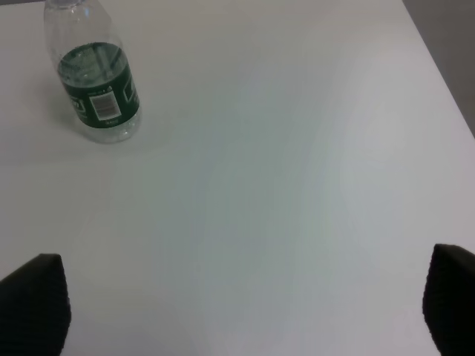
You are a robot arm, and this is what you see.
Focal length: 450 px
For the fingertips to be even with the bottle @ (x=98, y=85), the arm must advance 27.9 cm.
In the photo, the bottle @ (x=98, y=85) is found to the left of the gripper.
